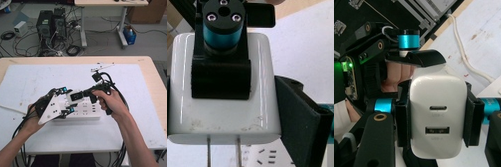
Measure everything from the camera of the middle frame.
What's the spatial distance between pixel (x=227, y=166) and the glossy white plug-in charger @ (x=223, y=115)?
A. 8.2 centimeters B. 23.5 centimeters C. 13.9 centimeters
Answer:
B
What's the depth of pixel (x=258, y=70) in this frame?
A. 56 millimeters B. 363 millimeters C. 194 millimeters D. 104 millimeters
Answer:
D
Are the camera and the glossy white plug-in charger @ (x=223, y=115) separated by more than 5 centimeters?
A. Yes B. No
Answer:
A
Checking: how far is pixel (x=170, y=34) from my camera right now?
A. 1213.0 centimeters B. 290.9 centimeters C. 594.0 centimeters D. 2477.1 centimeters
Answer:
B
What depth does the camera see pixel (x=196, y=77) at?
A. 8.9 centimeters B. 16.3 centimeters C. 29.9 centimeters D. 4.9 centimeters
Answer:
A
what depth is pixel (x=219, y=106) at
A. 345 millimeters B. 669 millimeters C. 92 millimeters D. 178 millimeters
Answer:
C
